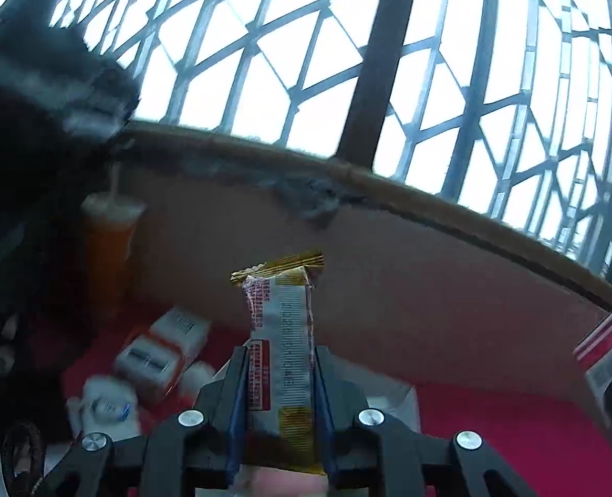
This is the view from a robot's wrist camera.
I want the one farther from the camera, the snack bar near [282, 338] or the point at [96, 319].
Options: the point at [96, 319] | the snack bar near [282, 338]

the point at [96, 319]

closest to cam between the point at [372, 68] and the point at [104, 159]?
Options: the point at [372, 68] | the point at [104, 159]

the point at [104, 159]

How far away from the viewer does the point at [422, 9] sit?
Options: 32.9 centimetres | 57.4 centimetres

57.4 centimetres

